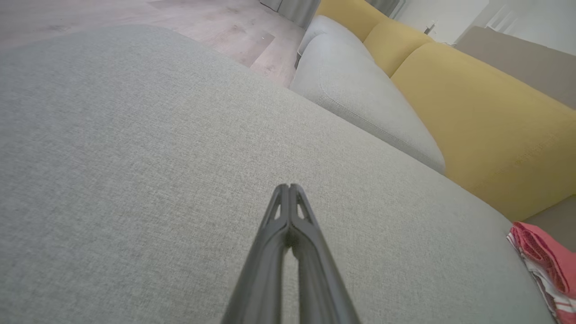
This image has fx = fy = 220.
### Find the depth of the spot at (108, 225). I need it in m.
Somewhere near 0.14 m.

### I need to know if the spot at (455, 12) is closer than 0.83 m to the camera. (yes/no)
No.

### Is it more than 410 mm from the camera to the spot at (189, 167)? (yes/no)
No.

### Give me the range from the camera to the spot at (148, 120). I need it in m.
Estimated at 0.20 m.

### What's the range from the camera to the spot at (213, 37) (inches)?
Around 56 in.

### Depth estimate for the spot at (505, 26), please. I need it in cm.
The spot at (505, 26) sits about 139 cm away.

